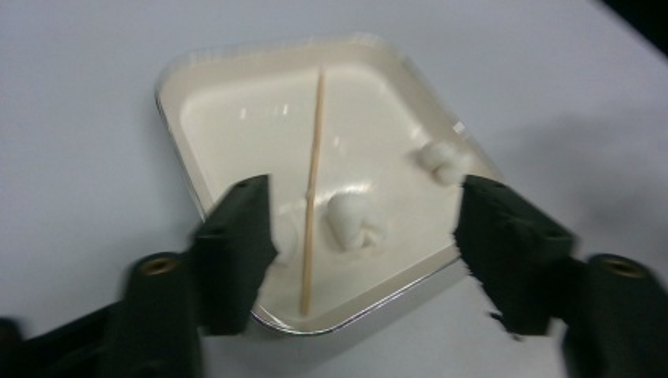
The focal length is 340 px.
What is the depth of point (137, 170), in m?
0.159
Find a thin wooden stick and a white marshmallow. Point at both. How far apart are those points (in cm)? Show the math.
Thin wooden stick: at (308, 271), depth ≈ 15.3 cm
White marshmallow: at (355, 221), depth ≈ 15.5 cm
Difference in the image plane ≈ 3.1 cm
Depth difference = 15.5 - 15.3 = 0.2 cm
Total distance = sqrt(difference in the image plane^2 + depth difference^2) = sqrt(3.1^2 + 0.2^2) = 3.1 cm
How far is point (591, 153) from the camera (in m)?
0.254
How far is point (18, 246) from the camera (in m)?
0.132
